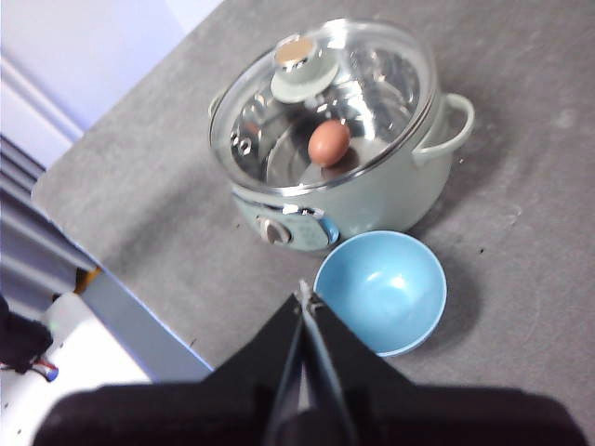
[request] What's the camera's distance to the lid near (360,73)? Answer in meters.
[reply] Approx. 0.457 m
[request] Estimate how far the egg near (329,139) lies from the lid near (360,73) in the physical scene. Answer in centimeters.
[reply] Approx. 8.0 cm
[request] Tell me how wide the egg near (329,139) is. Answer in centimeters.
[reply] Approx. 4.3 cm
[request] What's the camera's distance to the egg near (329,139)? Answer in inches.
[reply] Approx. 17.9 in
